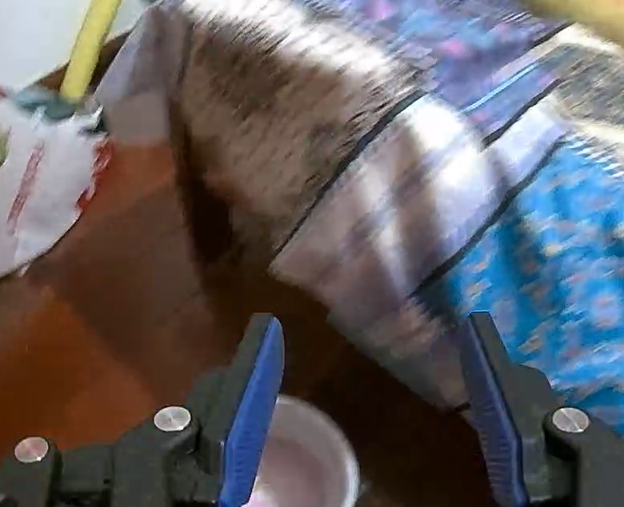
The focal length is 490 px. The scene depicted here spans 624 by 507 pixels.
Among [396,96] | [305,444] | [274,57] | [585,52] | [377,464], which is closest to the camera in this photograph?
[396,96]

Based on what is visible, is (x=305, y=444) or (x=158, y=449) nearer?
(x=158, y=449)

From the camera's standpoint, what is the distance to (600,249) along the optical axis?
13.61 inches

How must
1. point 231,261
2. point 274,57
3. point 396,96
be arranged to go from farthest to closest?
point 231,261
point 274,57
point 396,96

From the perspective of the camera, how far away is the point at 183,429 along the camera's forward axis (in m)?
0.080

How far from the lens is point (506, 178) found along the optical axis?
35.9 centimetres

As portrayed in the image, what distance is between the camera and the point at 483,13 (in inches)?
18.55

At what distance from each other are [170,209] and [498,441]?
33.83 inches

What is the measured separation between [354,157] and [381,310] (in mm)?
135

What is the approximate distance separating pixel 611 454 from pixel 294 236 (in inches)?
14.12

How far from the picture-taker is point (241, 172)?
0.464 m

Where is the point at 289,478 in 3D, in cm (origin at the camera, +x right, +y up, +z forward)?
(-3.9, -31.5, 63.6)

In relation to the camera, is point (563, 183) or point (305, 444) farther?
point (305, 444)

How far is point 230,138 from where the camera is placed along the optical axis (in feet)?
1.499

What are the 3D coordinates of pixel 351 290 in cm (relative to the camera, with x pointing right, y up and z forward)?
(3.3, -3.1, 41.3)

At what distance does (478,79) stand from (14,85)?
3.108ft

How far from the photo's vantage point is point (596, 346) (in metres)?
0.344

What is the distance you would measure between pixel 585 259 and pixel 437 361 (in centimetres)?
15.5

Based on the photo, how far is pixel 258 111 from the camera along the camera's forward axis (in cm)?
42.1

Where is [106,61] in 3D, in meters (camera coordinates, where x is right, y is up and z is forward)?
(-0.492, 0.431, 1.013)

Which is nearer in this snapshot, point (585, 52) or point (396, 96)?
point (396, 96)

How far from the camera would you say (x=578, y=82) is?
1.475 feet

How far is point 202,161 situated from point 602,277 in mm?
411
